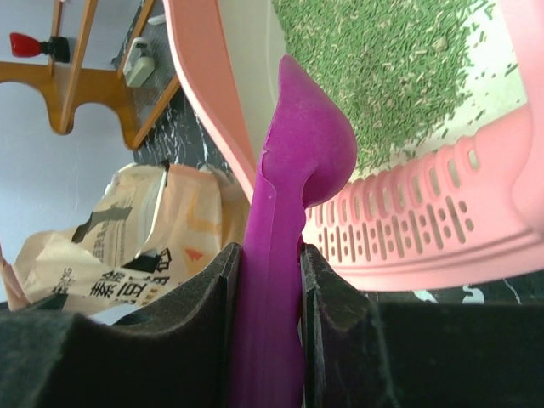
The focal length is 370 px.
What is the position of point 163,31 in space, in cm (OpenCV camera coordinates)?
(-19.3, -31.0, 67.0)

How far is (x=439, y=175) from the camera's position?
0.645 ft

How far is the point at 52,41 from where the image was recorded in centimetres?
59.8

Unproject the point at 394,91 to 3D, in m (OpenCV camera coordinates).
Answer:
(0.100, -0.091, 0.295)

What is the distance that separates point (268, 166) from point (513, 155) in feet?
0.361

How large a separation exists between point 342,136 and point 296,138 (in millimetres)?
24

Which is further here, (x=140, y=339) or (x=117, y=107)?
(x=117, y=107)

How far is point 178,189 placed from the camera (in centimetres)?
35.1

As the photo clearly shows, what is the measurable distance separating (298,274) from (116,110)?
81.9 cm

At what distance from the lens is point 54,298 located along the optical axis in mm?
383

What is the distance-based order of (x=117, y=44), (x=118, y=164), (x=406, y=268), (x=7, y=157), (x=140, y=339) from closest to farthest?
1. (x=140, y=339)
2. (x=406, y=268)
3. (x=7, y=157)
4. (x=117, y=44)
5. (x=118, y=164)

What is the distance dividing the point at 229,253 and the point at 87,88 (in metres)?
0.811

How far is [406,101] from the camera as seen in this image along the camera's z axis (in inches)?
11.35

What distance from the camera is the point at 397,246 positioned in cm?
21.9

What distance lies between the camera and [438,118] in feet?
0.901

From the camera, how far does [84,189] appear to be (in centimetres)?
89.8

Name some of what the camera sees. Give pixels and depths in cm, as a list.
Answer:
- clean litter (380,51): 30.5 cm
- purple scoop (308,144): 17.0 cm
